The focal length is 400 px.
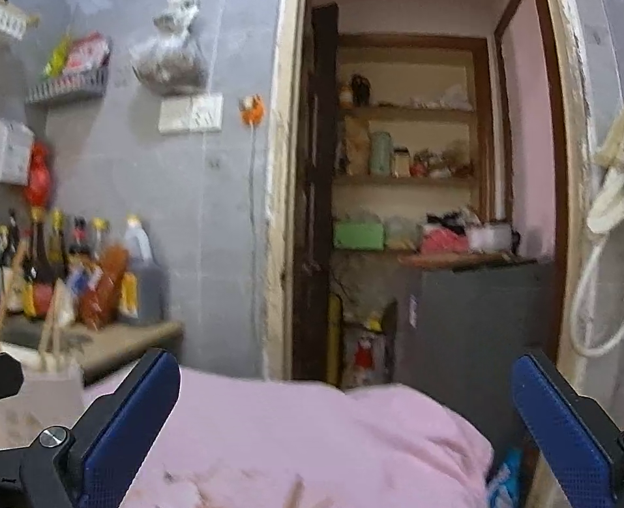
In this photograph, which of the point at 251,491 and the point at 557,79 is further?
the point at 557,79

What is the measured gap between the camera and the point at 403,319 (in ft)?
4.823

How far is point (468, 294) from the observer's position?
1.166 meters

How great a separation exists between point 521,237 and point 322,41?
50.44 inches

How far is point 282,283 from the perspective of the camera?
905mm

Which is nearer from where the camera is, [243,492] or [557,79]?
[243,492]

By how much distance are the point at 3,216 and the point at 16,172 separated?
0.131m

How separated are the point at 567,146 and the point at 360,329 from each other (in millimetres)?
1480

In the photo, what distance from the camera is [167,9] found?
2.693ft

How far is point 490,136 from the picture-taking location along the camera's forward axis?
75.35 inches

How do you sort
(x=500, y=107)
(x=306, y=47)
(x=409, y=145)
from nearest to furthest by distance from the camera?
(x=306, y=47), (x=500, y=107), (x=409, y=145)

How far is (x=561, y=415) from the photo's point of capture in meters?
0.075

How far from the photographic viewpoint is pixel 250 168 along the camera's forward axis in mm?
890

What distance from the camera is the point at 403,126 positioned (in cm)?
214.4

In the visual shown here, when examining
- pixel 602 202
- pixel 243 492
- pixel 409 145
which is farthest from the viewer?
pixel 409 145

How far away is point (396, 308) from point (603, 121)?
3.967 ft

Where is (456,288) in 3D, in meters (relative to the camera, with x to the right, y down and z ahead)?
(0.439, 0.110, 1.169)

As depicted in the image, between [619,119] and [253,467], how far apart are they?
87.8 centimetres

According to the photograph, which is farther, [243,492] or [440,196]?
[440,196]

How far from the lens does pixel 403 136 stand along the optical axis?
214.4 cm

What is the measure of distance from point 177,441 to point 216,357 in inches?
21.30

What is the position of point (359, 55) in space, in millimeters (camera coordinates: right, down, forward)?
(265, -1152, 2126)

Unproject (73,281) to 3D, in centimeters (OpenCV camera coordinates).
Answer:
(-55.5, 6.8, 81.2)
